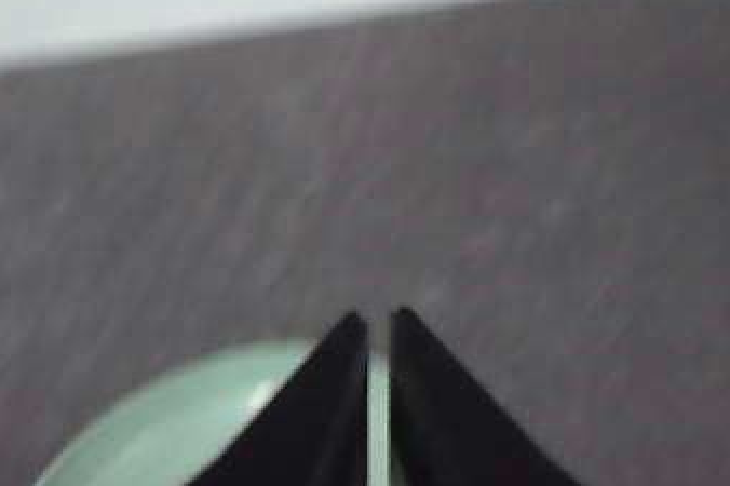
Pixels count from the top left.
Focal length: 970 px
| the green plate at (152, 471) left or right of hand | left |
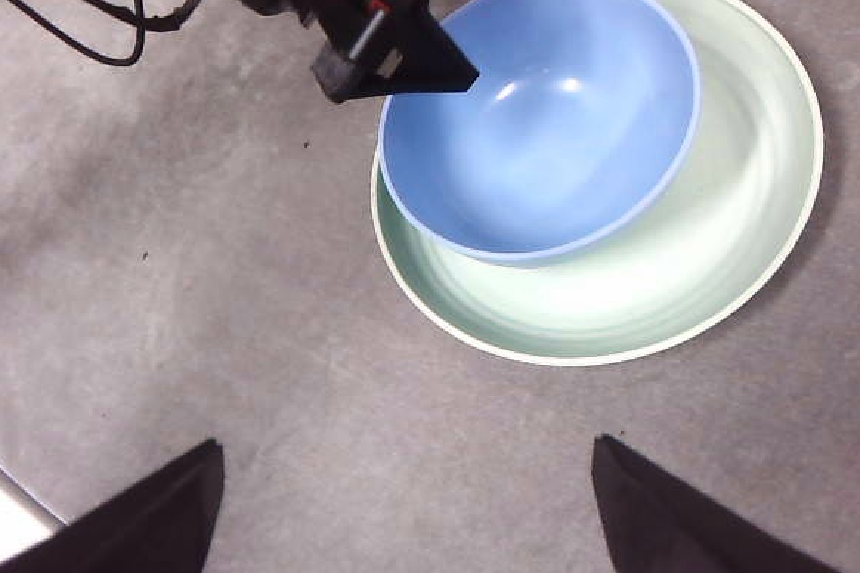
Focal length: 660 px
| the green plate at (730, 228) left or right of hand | right |
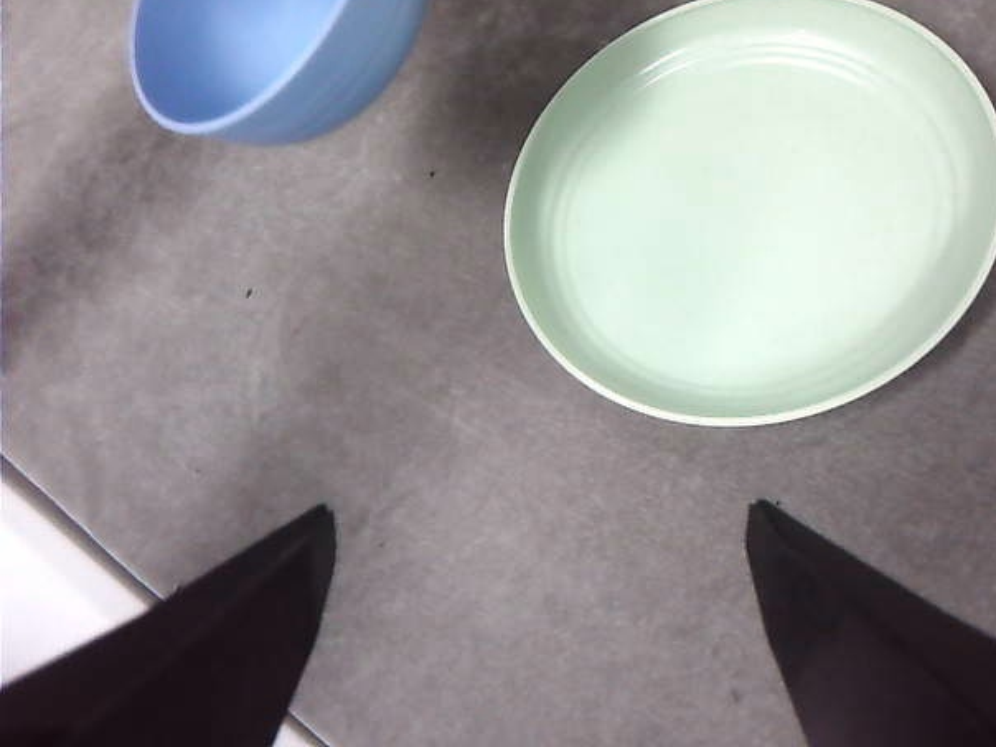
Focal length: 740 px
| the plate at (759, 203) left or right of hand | right |
